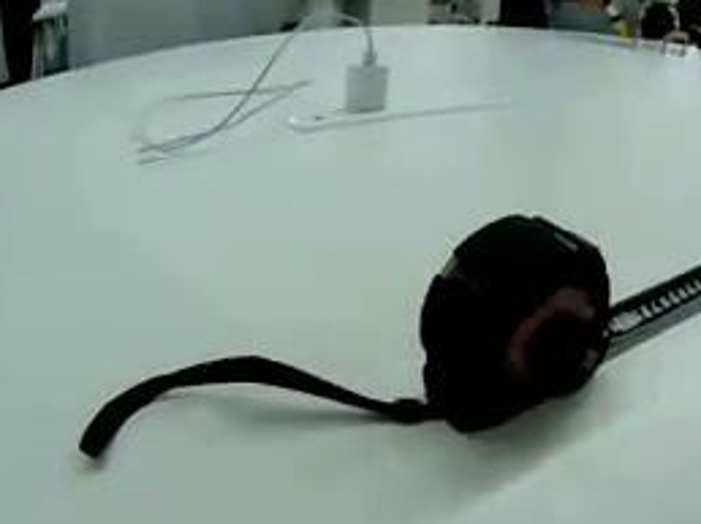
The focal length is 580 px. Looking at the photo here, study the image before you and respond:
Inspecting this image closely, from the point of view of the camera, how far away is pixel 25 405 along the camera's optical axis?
0.262 m

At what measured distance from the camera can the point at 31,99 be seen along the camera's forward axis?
0.800m

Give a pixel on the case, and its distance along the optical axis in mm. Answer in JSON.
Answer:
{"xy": [512, 321], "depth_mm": 208}

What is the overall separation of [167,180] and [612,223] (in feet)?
1.228

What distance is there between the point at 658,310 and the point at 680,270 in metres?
0.086

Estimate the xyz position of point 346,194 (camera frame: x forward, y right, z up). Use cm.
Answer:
(45.2, -0.4, 5.3)

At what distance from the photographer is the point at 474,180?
0.482 metres

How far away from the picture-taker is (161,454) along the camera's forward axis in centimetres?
23.5

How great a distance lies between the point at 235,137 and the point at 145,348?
0.326 metres

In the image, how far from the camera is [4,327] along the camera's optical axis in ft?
1.053

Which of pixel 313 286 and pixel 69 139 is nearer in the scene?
pixel 313 286

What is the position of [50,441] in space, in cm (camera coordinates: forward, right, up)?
(24.0, -14.9, -7.8)

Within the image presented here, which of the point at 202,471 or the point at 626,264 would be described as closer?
the point at 202,471

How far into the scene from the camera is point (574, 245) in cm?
21.5

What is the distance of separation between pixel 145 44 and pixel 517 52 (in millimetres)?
732

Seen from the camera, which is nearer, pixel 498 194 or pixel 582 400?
pixel 582 400

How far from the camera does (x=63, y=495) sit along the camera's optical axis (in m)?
0.214

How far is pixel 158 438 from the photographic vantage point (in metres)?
0.243
